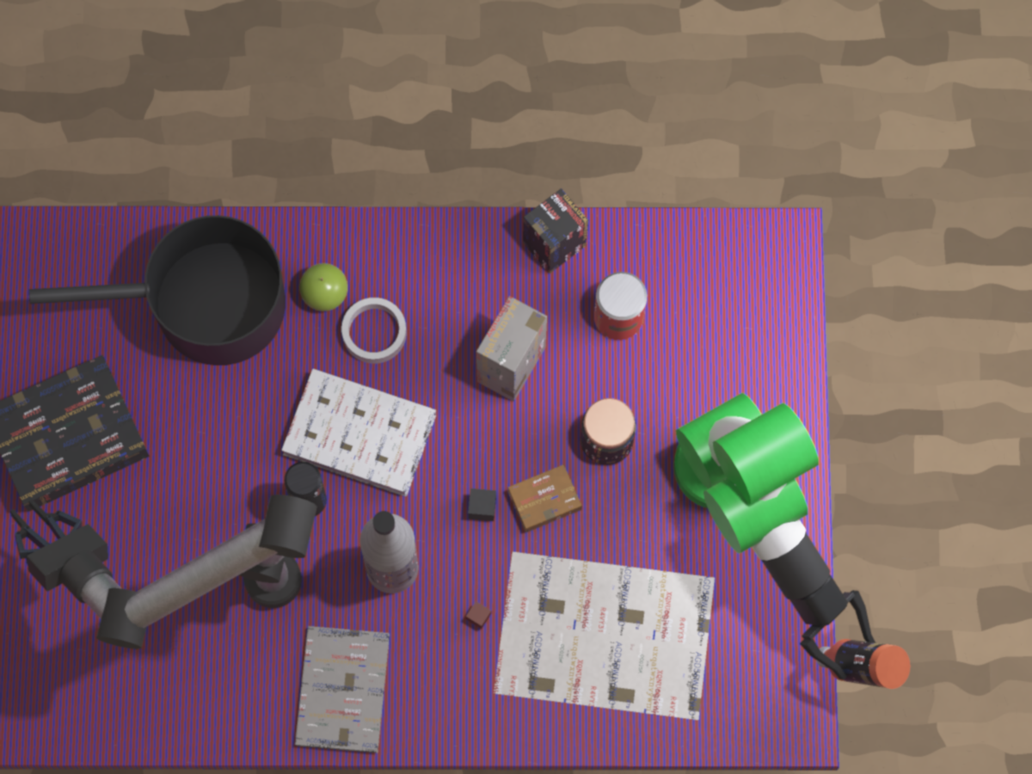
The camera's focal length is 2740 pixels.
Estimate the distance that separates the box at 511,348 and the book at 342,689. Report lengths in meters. 0.55 m
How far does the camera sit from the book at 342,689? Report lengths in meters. 3.94 m
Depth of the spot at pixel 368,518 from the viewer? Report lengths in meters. 4.03 m
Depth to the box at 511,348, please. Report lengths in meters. 3.93 m
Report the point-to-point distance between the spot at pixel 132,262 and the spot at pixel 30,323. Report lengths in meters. 0.18 m
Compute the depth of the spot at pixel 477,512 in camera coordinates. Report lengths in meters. 3.99 m
